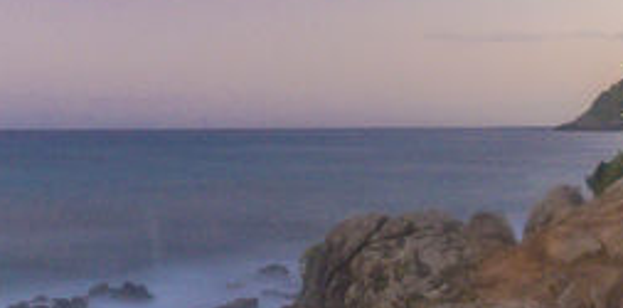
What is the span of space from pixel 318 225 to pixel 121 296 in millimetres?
21285

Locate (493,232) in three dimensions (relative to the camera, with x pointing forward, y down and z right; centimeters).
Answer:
(1635, 179, 408)

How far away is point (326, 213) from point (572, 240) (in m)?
41.2

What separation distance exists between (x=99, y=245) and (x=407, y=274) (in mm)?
29650

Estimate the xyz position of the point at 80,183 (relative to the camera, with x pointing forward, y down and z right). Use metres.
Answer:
(76.35, 3.29, -25.89)

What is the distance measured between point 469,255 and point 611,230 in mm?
2905

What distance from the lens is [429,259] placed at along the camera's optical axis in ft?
50.2

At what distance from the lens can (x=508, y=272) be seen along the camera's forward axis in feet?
45.5

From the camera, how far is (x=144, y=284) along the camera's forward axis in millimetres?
31633

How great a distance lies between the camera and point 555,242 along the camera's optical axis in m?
13.8

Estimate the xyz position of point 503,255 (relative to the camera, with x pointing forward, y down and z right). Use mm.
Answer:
(14830, 2076, 3896)

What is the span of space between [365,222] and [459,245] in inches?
134

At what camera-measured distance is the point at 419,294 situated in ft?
46.8

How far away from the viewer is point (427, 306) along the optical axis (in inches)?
538

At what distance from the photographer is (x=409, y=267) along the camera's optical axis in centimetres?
1527

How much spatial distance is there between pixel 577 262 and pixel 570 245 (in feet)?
1.80

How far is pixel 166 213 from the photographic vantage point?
181 ft

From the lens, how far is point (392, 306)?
14.4 metres
